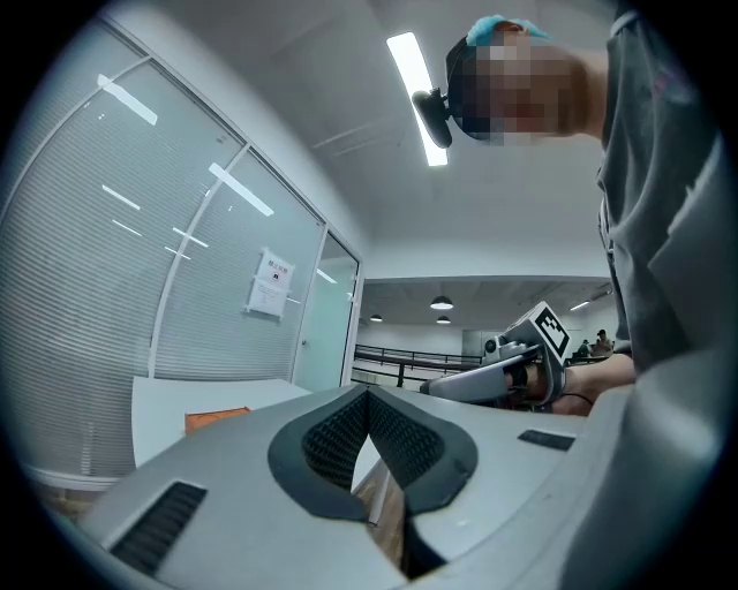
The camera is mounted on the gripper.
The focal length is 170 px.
> Where along the depth axis is point 303,214, counting from the camera? In metres, please.
1.58
> Where along the depth axis is point 443,262, counting from the camera? In metres, please.
2.33
> Where along the depth axis is point 271,301, counting from the camera? In metres, please.
1.27
